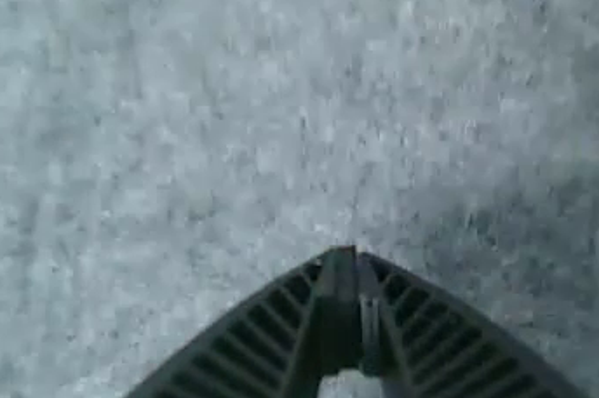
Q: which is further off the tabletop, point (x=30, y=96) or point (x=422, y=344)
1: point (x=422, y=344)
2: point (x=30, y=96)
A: 1: point (x=422, y=344)
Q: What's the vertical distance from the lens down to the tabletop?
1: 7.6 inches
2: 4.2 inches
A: 1: 7.6 inches
